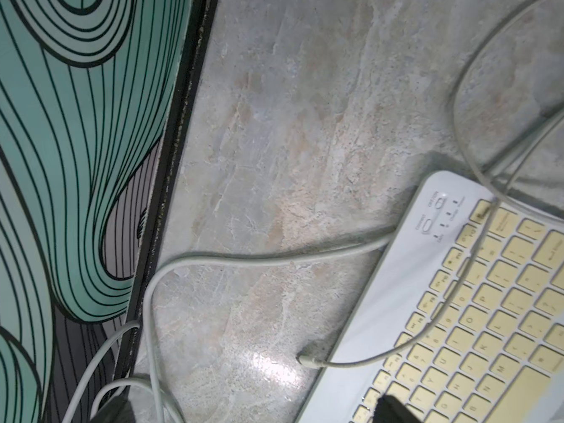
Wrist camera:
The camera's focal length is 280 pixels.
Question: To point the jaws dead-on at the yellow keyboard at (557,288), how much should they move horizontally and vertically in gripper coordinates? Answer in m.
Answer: right by 0.212 m; down by 0.022 m

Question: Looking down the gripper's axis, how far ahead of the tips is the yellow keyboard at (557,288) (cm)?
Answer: 10.1 cm

